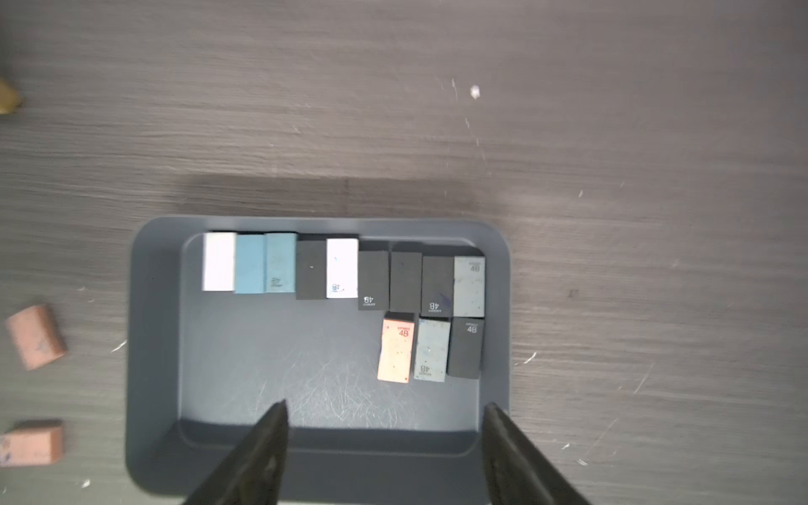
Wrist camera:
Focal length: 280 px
So that the arms' paths don't cross, which object should the left-hand arm in the image handle, the pale blue eraser located at column 282, row 243 or the grey eraser located at column 467, row 328?
=> The pale blue eraser
Is it accurate to tell a viewer of this photo that the grey eraser located at column 467, row 328 sits on the left side of the pale blue eraser located at column 282, row 243?
=> No
